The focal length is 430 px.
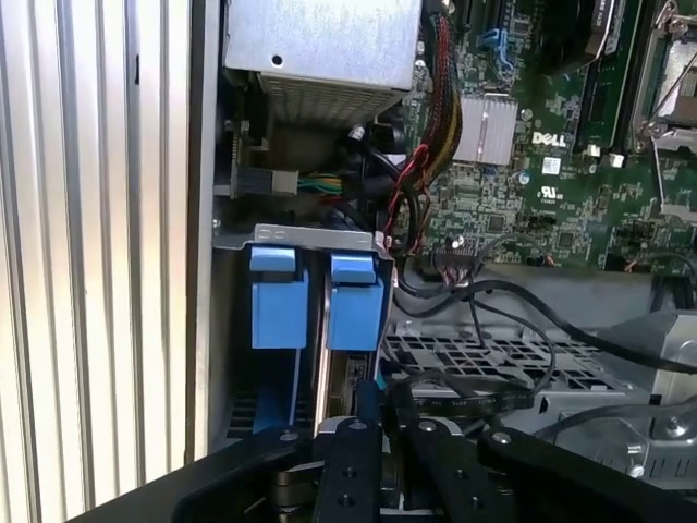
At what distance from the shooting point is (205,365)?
15.4cm

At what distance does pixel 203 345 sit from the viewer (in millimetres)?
152

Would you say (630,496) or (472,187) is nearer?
(630,496)

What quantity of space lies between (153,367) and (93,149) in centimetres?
15.9

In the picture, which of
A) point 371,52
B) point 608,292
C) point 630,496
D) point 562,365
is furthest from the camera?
point 608,292

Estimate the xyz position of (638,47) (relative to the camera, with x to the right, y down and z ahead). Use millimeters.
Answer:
(199, -151, 292)

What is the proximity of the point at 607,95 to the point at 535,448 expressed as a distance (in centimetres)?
27.7

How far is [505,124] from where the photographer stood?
29.1 cm

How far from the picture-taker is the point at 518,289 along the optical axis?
1.098ft

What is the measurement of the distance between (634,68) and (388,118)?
0.178 metres

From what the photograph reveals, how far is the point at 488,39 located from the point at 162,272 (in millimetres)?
271

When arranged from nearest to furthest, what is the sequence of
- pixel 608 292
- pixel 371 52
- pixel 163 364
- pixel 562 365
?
pixel 371 52 → pixel 562 365 → pixel 163 364 → pixel 608 292

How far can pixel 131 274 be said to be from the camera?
0.306 metres

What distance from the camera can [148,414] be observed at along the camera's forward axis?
0.326 m

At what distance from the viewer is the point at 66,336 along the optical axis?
30.5 cm

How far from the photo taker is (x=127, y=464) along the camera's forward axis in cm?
33.0

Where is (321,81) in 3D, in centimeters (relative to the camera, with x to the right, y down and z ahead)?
(-0.9, -6.1, 14.2)

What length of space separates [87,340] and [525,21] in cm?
37.5

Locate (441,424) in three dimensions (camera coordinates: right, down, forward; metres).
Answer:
(0.024, 0.041, 0.111)

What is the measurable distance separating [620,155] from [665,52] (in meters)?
0.082

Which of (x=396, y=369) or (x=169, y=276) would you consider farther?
(x=169, y=276)

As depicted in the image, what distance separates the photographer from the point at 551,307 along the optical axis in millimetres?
349
